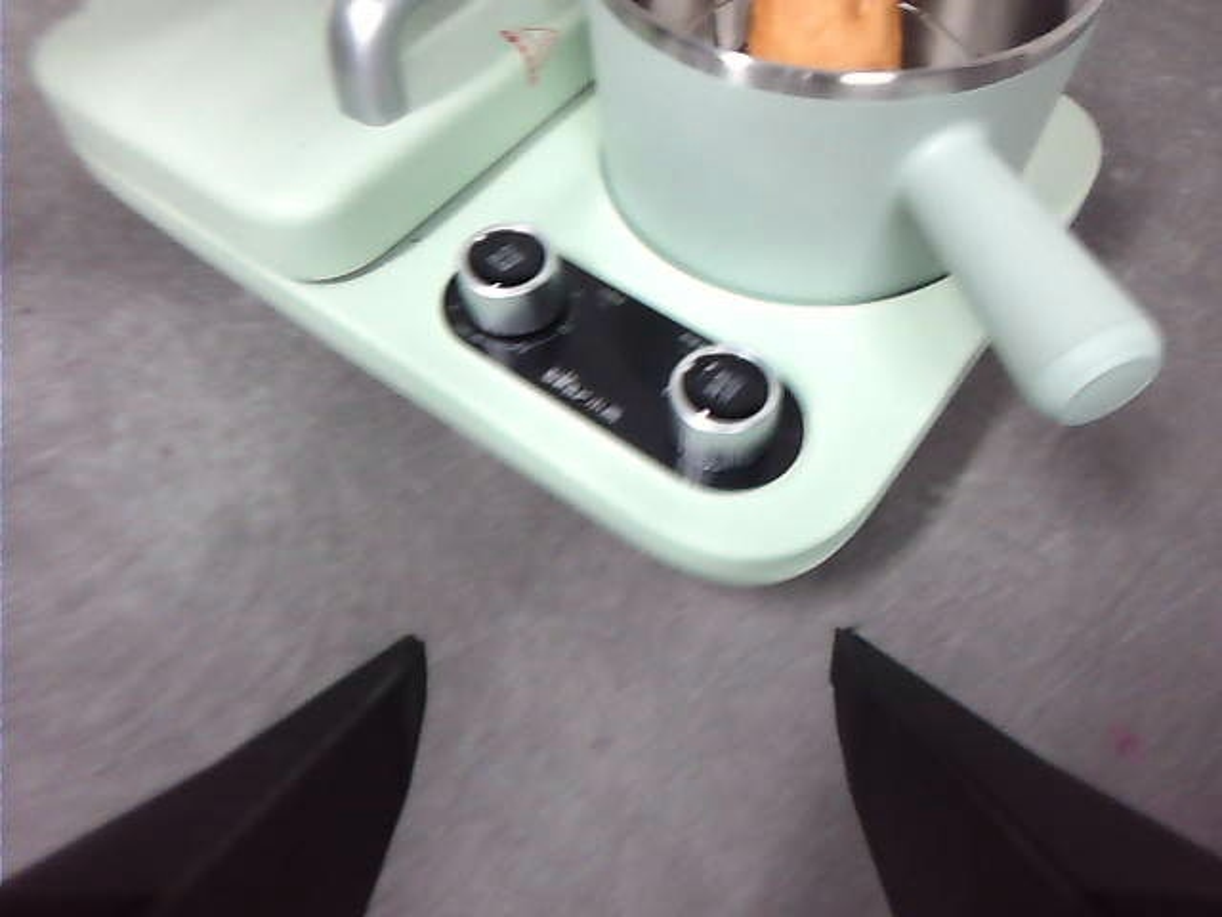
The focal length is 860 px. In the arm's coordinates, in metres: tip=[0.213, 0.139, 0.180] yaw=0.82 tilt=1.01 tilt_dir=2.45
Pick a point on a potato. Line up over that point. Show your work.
Potato: pixel (825, 29)
Going straight down, the gripper lands at: (667, 881)
Gap right in the image: about 0.065 m
Gap up in the image: about 0.260 m
Image right, in the arm's axes = (cos(yaw), sin(yaw)) = (cos(0.82), sin(0.82)) = (0.682, 0.731)
Image up, in the arm's axes = (-sin(yaw), cos(yaw)) = (-0.731, 0.682)
Move = gap right * image right + gap up * image up = 0.065 * (0.682, 0.731) + 0.260 * (-0.731, 0.682) = (-0.146, 0.225) m
Target = tip + move = (0.213, 0.139) + (-0.146, 0.225) = (0.067, 0.364) m
Length of the move = sqrt((-0.146)^2 + 0.225^2) = 0.268 m
Lined up before the move (within 0.02 m)? 0.268 >= 0.02, so no
